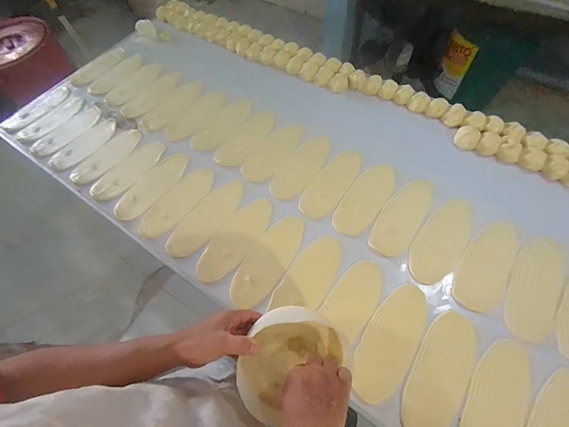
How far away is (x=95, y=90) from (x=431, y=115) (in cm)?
106.0

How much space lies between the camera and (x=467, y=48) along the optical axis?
1.57m

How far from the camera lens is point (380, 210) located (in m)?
0.67

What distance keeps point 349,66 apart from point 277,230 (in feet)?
1.88

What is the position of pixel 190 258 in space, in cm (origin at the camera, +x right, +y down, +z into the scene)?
(-21.4, 10.1, 65.3)

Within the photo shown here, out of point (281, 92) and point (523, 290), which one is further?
point (281, 92)

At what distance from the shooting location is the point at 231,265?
24.93 inches

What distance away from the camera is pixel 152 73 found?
964 millimetres

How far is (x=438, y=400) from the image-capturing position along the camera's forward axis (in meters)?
0.49

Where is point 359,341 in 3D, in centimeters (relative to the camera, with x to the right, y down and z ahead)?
(14.3, 24.3, 54.8)

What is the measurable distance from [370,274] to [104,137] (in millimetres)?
828

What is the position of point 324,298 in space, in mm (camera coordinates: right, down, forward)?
(81, 173, 587)

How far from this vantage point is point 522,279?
57.0cm

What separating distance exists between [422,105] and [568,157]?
35.7 centimetres

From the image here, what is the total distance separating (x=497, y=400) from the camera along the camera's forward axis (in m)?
0.49

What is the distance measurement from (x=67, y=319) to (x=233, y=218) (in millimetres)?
1365

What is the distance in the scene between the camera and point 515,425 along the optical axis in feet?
1.53

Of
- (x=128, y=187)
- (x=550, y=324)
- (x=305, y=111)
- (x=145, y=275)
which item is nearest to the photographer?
(x=550, y=324)

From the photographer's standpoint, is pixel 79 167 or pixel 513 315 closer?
pixel 513 315

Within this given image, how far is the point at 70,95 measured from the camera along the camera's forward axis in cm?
95.2

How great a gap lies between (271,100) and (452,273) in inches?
25.98

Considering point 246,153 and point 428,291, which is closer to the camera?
point 428,291

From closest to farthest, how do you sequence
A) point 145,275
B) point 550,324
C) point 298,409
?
point 298,409, point 550,324, point 145,275
